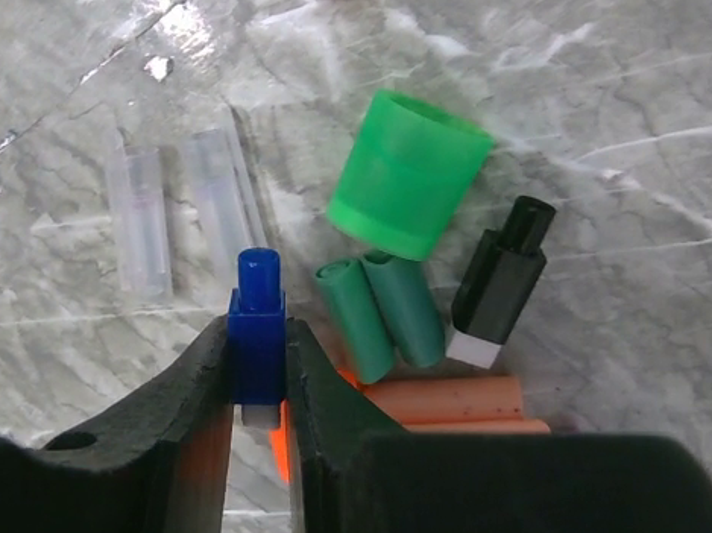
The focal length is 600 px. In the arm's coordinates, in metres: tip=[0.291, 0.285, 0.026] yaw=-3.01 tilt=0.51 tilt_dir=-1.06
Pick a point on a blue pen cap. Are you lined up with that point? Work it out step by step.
Blue pen cap: at (257, 322)
Going straight down, the gripper lands at: (258, 332)
Gap right in the picture: about 0.005 m
Gap up in the picture: about 0.014 m
Picture right, in the arm's axes = (cos(yaw), sin(yaw)) = (cos(-3.01), sin(-3.01)) = (-0.991, -0.131)
Picture up, in the arm's axes = (-sin(yaw), cos(yaw)) = (0.131, -0.991)
Move = gap right * picture right + gap up * picture up = 0.005 * (-0.991, -0.131) + 0.014 * (0.131, -0.991) = (-0.003, -0.015) m
Goal = tip + move = (0.291, 0.285) + (-0.003, -0.015) = (0.288, 0.270) m
Length of the move = sqrt((-0.003)^2 + (-0.015)^2) = 0.015 m
Lined up (within 0.02 m)? 0.015 < 0.02, so yes
